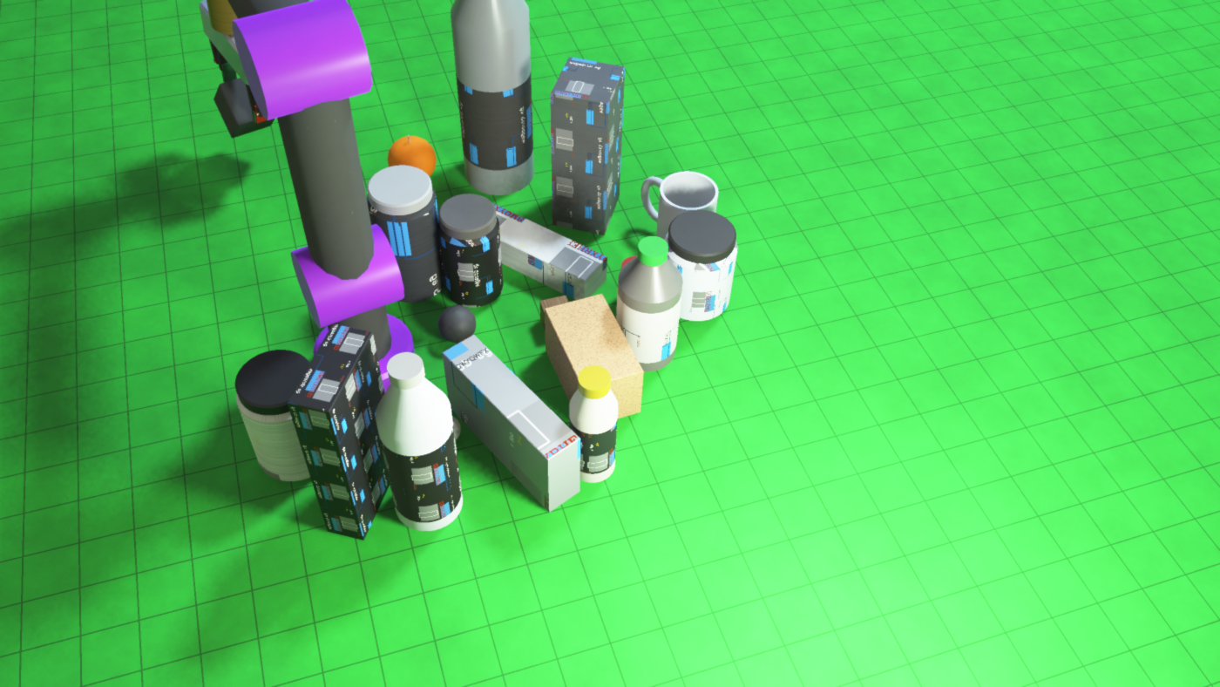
Q1. The bottle at (594, 423) is how far from the camera?
a: 40 in b: 74 in
A1. a

Q2. How far is the jar at (471, 250) from where the picture was taken?
a: 46 in b: 24 in
A2. a

Q3. How far away does the point at (477, 390) sit from the point where this was shot?
a: 28 in b: 41 in c: 62 in
A3. b

Q4. The box at (586, 144) is how far from the camera?
a: 12 in b: 24 in c: 48 in d: 6 in
A4. c

Q5. What's the range from the camera to the point at (328, 567)?
a: 40 in b: 170 in c: 352 in d: 83 in
A5. a

Q6. How far away does the point at (313, 134) sit from the point where this was shot?
a: 6 in b: 35 in c: 11 in d: 20 in
A6. b

Q7. Of the point at (772, 111) and the point at (475, 241), which sits deeper in the scene?
a: the point at (475, 241) b: the point at (772, 111)
A7. b

Q8. what is distance of the point at (57, 472) to the camera
a: 11 in b: 83 in c: 42 in d: 22 in
A8. c

